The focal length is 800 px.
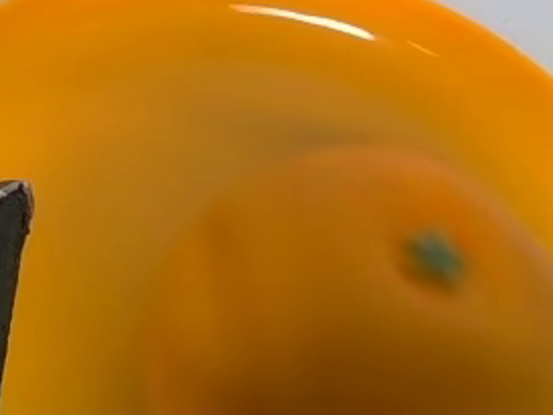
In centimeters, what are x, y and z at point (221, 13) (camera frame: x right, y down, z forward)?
(-1.6, -5.7, 23.1)

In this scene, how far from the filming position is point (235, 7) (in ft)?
0.760

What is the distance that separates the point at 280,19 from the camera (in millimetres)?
232

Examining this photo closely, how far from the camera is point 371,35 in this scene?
0.763ft

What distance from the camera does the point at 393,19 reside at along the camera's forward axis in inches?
9.14

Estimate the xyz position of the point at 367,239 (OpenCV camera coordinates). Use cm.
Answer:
(1.5, 0.5, 13.6)

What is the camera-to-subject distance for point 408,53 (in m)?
0.232

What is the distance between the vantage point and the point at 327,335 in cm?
12.2

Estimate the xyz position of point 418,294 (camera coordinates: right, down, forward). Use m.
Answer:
(0.021, 0.013, 0.126)

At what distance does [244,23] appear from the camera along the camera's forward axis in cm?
23.0

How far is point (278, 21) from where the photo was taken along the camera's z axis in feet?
0.760

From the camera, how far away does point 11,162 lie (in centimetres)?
19.5
